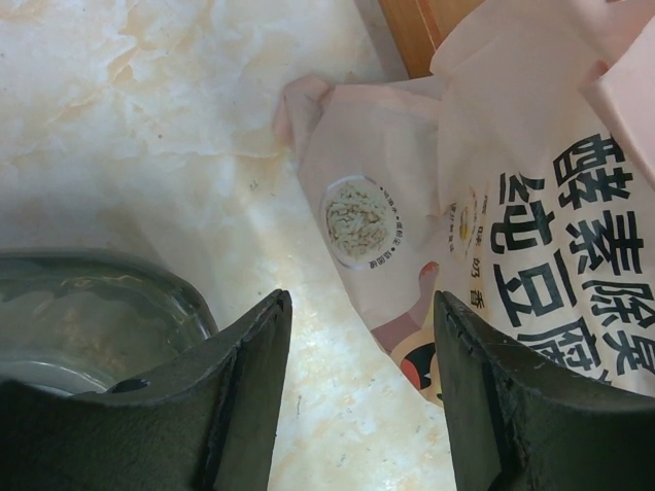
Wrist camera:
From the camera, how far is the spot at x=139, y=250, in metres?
Around 0.280 metres.
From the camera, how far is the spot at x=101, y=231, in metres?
Around 0.274 metres.
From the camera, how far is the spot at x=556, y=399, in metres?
Around 0.061 metres.
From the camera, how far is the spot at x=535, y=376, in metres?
Around 0.077 metres.
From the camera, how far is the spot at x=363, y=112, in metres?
Around 0.231 metres.
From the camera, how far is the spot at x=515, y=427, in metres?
Around 0.069 metres.
